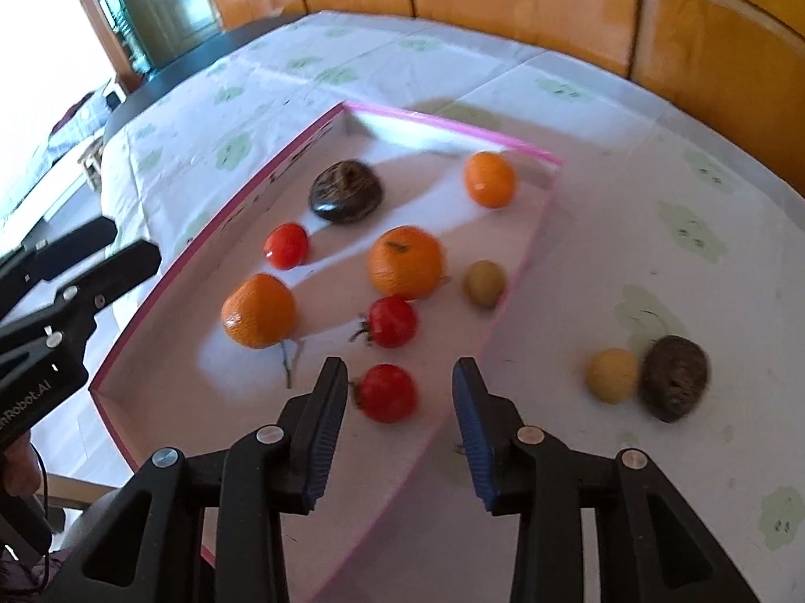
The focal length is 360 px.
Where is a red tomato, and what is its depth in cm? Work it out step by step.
Location: (288, 245)
Endpoints: (277, 228), (296, 266)
Apparent size = √((296 - 277)² + (266 - 228)²) = 42 px
Real size ≈ 2.6 cm
Depth = focal length · real size / apparent size = 360 · 2.6 / 42 = 22.3 cm
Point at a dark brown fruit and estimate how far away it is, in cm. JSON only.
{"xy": [673, 375], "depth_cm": 13.3}
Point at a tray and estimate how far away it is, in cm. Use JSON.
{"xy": [172, 384], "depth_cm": 18.6}
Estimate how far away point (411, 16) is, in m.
0.507
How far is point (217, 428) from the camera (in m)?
0.168
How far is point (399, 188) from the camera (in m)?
0.247
